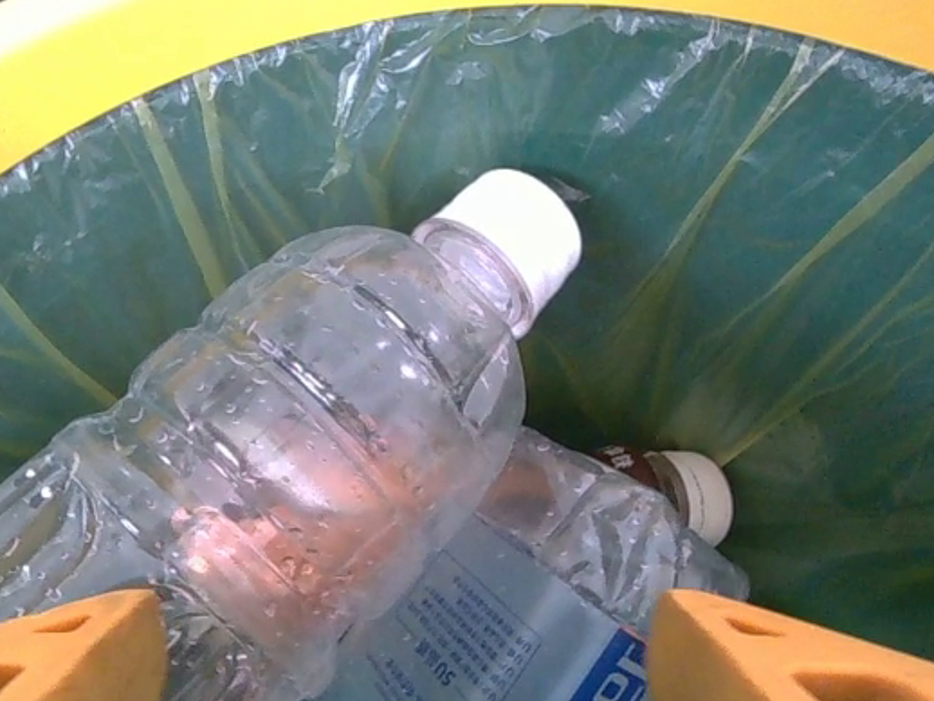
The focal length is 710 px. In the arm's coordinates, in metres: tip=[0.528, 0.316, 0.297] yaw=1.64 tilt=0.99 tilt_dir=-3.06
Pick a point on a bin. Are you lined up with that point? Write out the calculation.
Bin: at (752, 110)
Spot straight below the gripper: (413, 664)
Error right in the image ≈ 0.068 m
Error up in the image ≈ 0.095 m
Image right, in the arm's axes = (cos(yaw), sin(yaw)) = (cos(1.64), sin(1.64)) = (-0.069, 0.998)
Image up, in the arm's axes = (-sin(yaw), cos(yaw)) = (-0.998, -0.069)
Move = error right × image right + error up × image up = 0.068 × (-0.069, 0.998) + 0.095 × (-0.998, -0.069) = (-0.100, 0.061) m
Target = tip + move = (0.528, 0.316) + (-0.100, 0.061) = (0.428, 0.377) m
Distance to move = √((-0.100)² + 0.061²) = 0.117 m
Lined up (within 0.02 m)? 0.117 ≥ 0.02, so no
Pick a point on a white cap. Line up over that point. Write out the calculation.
White cap: at (507, 208)
Spot straight below the gripper: (413, 664)
Error right in the image ≈ 0.021 m
Error up in the image ≈ 0.087 m
Image right, in the arm's axes = (cos(yaw), sin(yaw)) = (cos(1.64), sin(1.64)) = (-0.069, 0.998)
Image up, in the arm's axes = (-sin(yaw), cos(yaw)) = (-0.998, -0.069)
Move = error right × image right + error up × image up = 0.021 × (-0.069, 0.998) + 0.087 × (-0.998, -0.069) = (-0.088, 0.015) m
Target = tip + move = (0.528, 0.316) + (-0.088, 0.015) = (0.440, 0.331) m
Distance to move = √((-0.088)² + 0.015²) = 0.089 m
Lined up already (within 0.02 m)? 0.089 ≥ 0.02, so no
